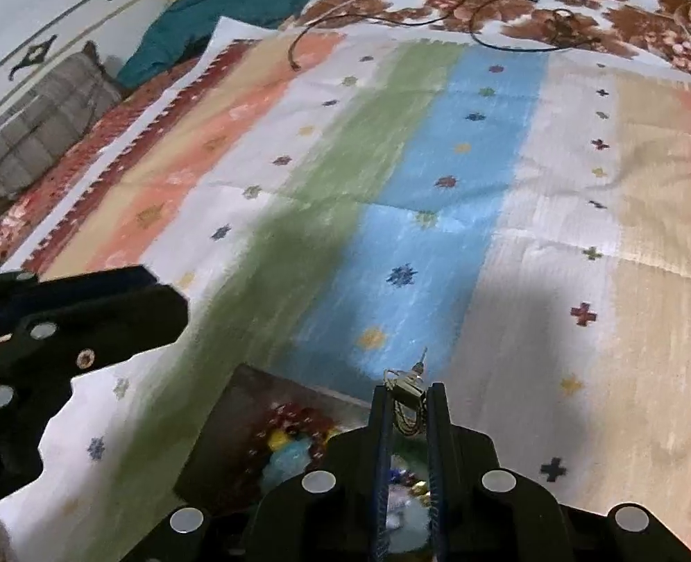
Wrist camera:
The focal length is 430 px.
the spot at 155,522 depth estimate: 0.241 m
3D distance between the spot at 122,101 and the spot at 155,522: 0.806 m
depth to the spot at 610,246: 0.290 m
